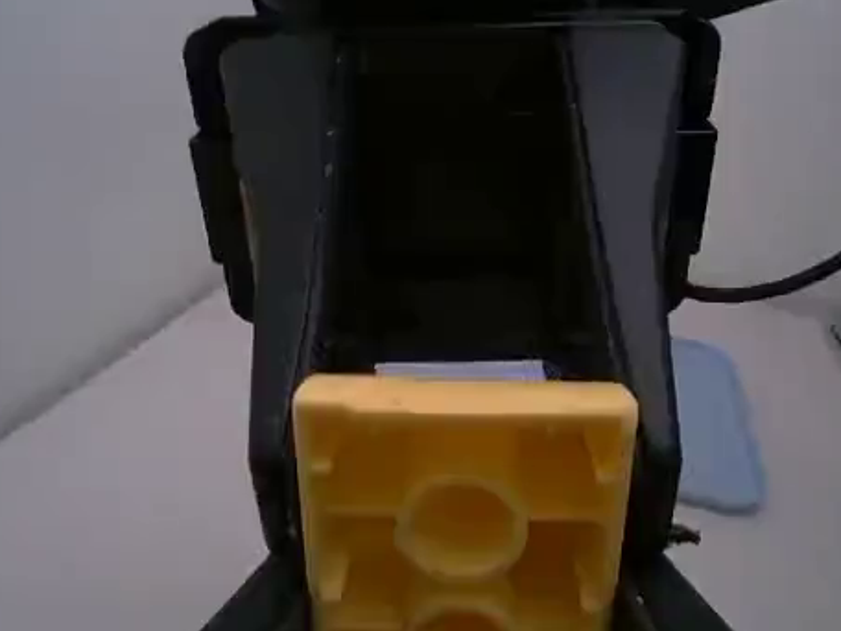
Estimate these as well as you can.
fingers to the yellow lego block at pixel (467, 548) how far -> My estimate: 0.025 m.
